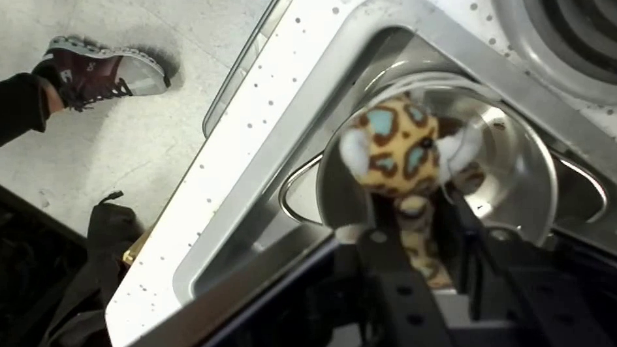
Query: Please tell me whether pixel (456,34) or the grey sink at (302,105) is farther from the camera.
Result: the grey sink at (302,105)
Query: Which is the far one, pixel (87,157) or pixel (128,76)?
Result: pixel (87,157)
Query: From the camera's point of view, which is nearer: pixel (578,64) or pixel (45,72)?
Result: pixel (578,64)
